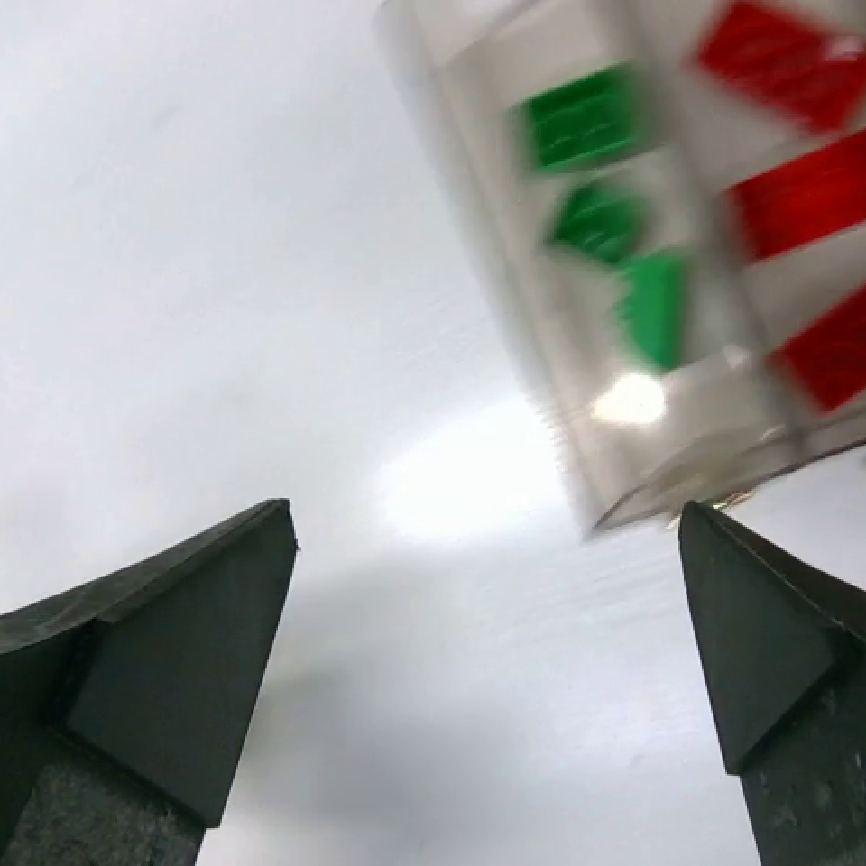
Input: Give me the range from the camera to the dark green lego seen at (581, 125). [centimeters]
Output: The camera is 29.5 centimeters from the dark green lego seen at (581, 125).
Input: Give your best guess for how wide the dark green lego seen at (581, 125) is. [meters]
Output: Something like 0.048 meters.
